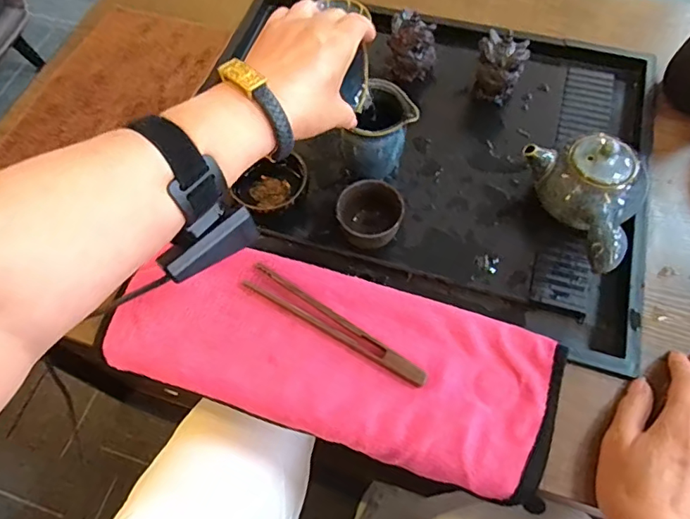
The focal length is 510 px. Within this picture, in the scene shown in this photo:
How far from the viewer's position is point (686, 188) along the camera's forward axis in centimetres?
51.5

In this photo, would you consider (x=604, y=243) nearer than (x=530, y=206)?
Yes

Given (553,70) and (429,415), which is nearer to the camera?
(429,415)

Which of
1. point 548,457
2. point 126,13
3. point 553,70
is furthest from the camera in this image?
point 126,13

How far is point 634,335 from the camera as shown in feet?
1.42

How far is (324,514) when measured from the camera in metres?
0.85

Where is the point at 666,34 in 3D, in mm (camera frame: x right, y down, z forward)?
(379, -264, 607)

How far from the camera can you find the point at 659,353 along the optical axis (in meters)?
0.43

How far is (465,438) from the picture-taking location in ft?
1.29

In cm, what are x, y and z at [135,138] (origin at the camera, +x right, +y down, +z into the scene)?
(-11.9, -6.9, 28.9)

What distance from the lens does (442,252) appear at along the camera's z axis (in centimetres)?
49.3

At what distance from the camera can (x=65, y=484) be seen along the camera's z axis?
0.88m

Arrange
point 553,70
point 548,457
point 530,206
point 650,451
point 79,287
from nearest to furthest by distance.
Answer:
point 79,287 < point 650,451 < point 548,457 < point 530,206 < point 553,70

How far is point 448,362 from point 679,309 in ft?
0.70

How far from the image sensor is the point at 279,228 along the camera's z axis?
20.82 inches

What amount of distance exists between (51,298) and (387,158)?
0.33 m

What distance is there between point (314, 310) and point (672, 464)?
0.920 feet

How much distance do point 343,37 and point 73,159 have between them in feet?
0.68

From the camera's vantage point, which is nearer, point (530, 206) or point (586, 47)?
point (530, 206)

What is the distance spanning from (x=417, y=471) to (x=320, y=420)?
8.4 centimetres

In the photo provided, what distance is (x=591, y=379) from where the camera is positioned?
1.367ft

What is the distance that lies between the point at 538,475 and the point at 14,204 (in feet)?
1.26

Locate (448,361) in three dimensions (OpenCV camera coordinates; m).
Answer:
(0.085, 0.084, 0.421)
